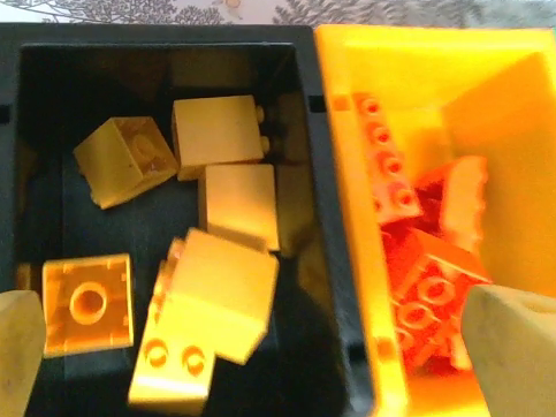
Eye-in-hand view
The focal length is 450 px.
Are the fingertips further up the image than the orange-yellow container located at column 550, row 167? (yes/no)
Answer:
No.
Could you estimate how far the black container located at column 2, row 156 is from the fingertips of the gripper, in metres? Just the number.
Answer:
0.099
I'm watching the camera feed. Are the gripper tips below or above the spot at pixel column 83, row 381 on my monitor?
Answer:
Above.
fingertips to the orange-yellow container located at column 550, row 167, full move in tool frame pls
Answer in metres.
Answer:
0.140 to the right, then 0.027 down, then 0.111 forward
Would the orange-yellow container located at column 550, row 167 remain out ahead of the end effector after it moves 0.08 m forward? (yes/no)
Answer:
Yes.
